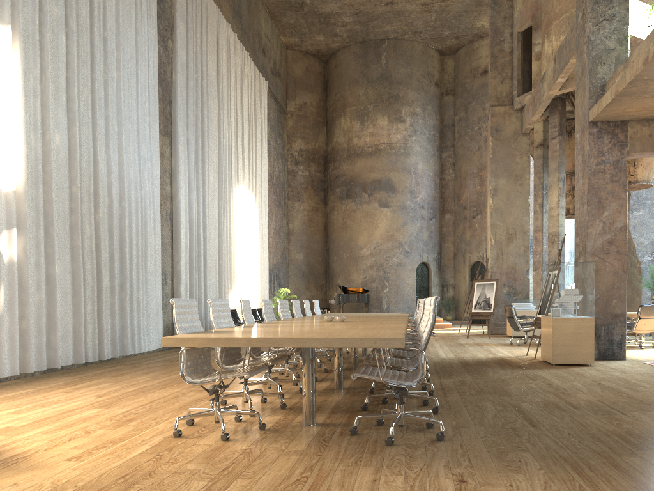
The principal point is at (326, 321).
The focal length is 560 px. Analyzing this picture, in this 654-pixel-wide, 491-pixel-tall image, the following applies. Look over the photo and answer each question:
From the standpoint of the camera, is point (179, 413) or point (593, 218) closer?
point (179, 413)

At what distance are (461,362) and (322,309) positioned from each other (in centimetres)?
1338

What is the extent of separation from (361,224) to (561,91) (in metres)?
11.2

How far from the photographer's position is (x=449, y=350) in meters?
11.1

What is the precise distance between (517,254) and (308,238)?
1043cm

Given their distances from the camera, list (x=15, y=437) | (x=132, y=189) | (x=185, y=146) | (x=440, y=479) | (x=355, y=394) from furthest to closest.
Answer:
(x=185, y=146) → (x=132, y=189) → (x=355, y=394) → (x=15, y=437) → (x=440, y=479)

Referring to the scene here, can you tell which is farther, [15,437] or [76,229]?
[76,229]

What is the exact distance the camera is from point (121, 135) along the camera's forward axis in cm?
967

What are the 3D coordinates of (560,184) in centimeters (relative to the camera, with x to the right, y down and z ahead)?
(620, -364, 1492)

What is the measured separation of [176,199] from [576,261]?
8.14m

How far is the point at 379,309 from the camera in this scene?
23.1 meters

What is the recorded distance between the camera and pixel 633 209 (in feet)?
49.2

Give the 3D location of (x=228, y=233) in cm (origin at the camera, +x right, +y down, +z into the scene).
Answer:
(-271, -243, 1552)

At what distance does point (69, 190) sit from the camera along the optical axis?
833 centimetres

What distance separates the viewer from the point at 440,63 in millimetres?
24052

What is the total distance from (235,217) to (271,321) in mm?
10208

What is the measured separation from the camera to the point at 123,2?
9852mm

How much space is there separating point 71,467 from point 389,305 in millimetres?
20091

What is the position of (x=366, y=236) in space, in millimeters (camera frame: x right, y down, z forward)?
(1642, -3477, 23088)

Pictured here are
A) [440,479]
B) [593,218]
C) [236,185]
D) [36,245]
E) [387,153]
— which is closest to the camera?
[440,479]

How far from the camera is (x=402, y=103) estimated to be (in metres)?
22.8

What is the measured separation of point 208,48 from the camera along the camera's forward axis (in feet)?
45.8

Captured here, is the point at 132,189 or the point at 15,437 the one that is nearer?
the point at 15,437
